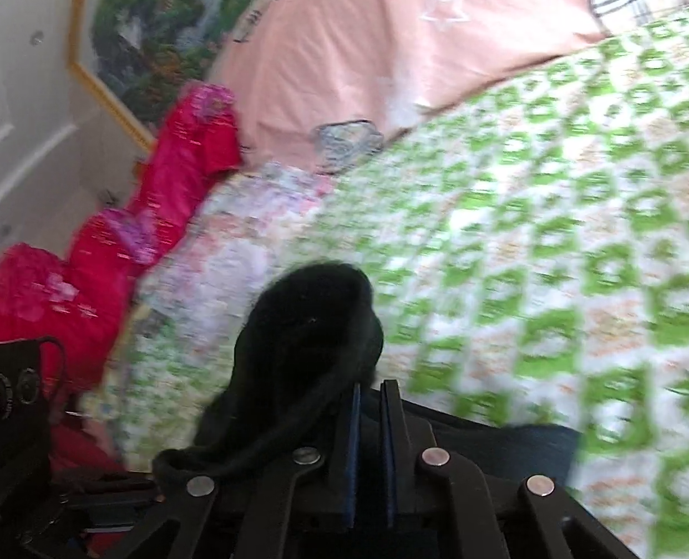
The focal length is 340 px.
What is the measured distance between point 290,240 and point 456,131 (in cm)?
37.1

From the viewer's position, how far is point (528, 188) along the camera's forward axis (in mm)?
284

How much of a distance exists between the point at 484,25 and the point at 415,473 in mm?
495

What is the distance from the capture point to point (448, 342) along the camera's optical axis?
0.237 m

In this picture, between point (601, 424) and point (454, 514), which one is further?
point (601, 424)

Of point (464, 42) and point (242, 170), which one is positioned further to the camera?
point (242, 170)

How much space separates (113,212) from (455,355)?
788 millimetres

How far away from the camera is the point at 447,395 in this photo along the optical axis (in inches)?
7.97

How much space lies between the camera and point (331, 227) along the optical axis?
0.560 metres

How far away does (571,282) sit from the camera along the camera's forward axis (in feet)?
0.612

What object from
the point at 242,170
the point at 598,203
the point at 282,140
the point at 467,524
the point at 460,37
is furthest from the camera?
the point at 242,170

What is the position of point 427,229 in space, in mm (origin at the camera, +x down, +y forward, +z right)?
(-55, 359, 89)

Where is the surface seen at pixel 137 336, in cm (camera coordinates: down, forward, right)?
(11.7, 65.0, -46.3)

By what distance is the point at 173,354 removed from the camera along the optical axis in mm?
649

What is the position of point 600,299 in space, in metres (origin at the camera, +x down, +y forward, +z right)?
(0.010, 0.161, 0.151)

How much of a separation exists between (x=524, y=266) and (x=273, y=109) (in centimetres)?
59.4

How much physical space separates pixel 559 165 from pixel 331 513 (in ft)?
1.092

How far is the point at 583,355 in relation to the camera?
14.8cm

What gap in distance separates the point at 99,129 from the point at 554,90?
2.183 metres

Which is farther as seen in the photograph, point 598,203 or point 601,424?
point 598,203

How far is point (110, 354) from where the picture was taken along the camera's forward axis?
51.9cm

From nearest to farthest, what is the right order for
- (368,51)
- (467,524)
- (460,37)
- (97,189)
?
(467,524), (460,37), (368,51), (97,189)

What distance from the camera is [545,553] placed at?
1.71 inches
